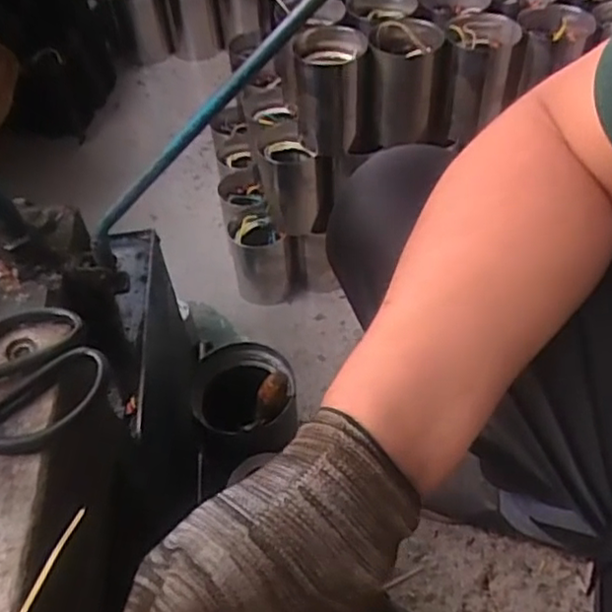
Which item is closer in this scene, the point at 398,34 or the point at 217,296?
the point at 398,34

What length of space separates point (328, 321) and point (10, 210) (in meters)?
0.54

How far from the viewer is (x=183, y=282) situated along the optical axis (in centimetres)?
107.2

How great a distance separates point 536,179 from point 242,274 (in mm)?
679

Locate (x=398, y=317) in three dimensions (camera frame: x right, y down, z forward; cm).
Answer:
(4.6, 0.5, 32.1)

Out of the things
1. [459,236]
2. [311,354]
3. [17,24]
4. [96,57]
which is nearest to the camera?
[459,236]

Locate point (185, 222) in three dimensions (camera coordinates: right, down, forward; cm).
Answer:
(-21.6, -15.2, 116.5)

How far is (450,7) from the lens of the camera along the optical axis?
2.819ft

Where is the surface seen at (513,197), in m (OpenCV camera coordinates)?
(0.108, -0.057, 0.336)

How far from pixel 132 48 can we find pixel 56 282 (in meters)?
1.14

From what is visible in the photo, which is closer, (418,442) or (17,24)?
(418,442)

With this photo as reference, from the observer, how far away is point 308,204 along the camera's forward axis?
92.2 cm

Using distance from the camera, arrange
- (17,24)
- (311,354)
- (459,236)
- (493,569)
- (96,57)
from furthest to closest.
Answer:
1. (96,57)
2. (17,24)
3. (311,354)
4. (493,569)
5. (459,236)

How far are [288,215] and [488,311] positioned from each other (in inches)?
25.37

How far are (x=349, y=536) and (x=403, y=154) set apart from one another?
294mm

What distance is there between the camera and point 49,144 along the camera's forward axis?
130.6 centimetres

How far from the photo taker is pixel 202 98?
1.48m

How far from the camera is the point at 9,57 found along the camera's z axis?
0.97m

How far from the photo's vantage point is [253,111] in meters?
0.95

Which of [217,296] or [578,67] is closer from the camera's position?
[578,67]

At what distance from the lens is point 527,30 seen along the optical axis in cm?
78.9

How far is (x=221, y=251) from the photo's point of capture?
110.4 centimetres

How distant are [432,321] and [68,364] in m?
0.23
